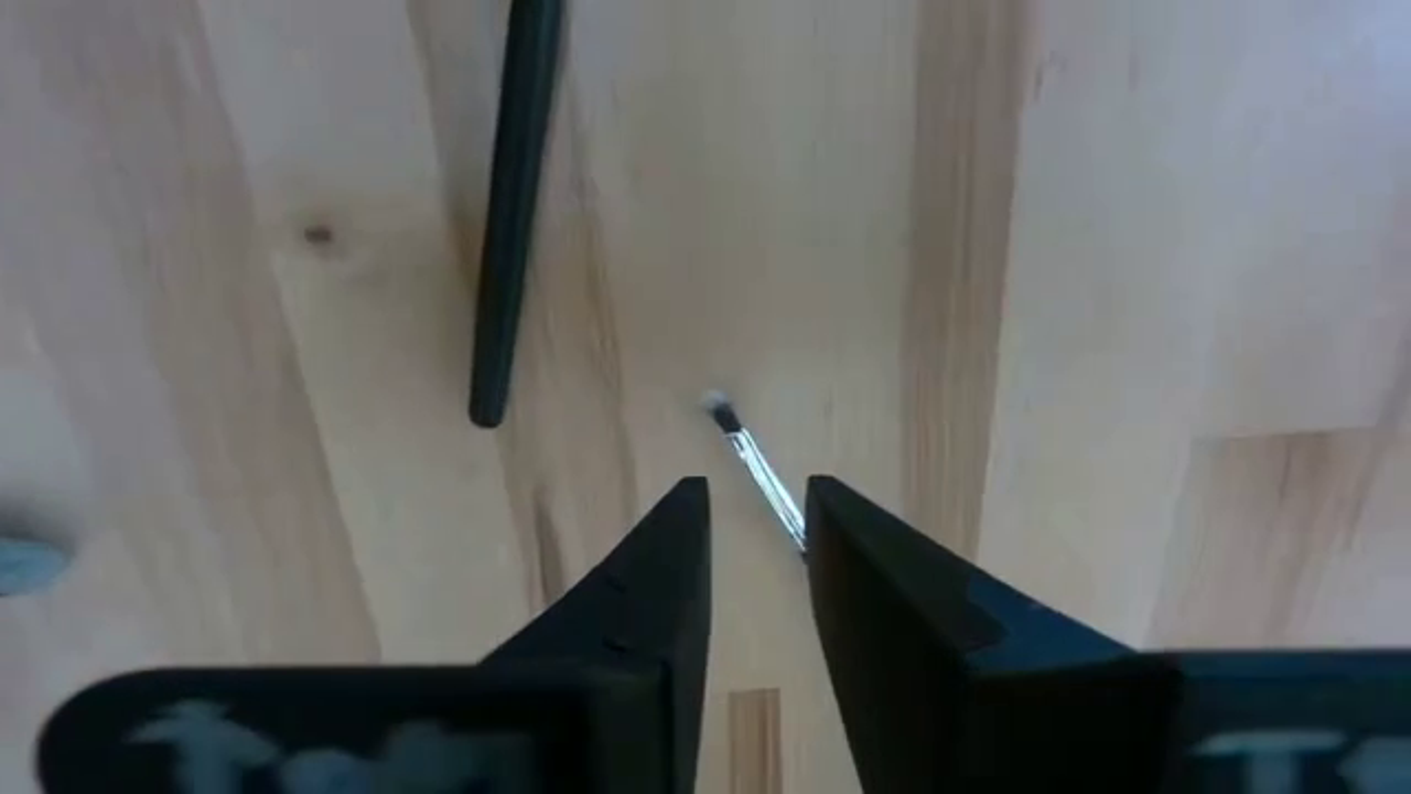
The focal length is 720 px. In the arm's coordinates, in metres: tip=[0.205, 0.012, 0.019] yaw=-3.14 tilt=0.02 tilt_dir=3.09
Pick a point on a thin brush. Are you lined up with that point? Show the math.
Thin brush: pixel (757, 477)
Spot straight below the gripper: (752, 427)
Gap right in the image ≈ 0.002 m
Gap up in the image ≈ -0.011 m
Image right, in the arm's axes = (cos(yaw), sin(yaw)) = (cos(-3.14), sin(-3.14)) = (-1.000, -0.002)
Image up, in the arm's axes = (-sin(yaw), cos(yaw)) = (0.002, -1.000)
Move = gap right × image right + gap up × image up = 0.002 × (-1.000, -0.002) + (-0.011) × (0.002, -1.000) = (-0.002, 0.011) m
Target = tip + move = (0.205, 0.012) + (-0.002, 0.011) = (0.203, 0.023) m
Length of the move = √((-0.002)² + 0.011²) = 0.011 m
Lined up (within 0.02 m)? 0.011 < 0.02, so yes
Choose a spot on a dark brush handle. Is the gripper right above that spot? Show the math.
Dark brush handle: pixel (512, 210)
Spot straight below the gripper: (752, 427)
Gap right in the image ≈ -0.041 m
Gap up in the image ≈ 0.042 m
Image right, in the arm's axes = (cos(yaw), sin(yaw)) = (cos(-3.14), sin(-3.14)) = (-1.000, -0.002)
Image up, in the arm's axes = (-sin(yaw), cos(yaw)) = (0.002, -1.000)
Move = gap right × image right + gap up × image up = -0.041 × (-1.000, -0.002) + 0.042 × (0.002, -1.000) = (0.041, -0.042) m
Target = tip + move = (0.205, 0.012) + (0.041, -0.042) = (0.246, -0.030) m
Length of the move = √(0.041² + (-0.042)²) = 0.059 m
Lined up (within 0.02 m)? 0.059 ≥ 0.02, so no
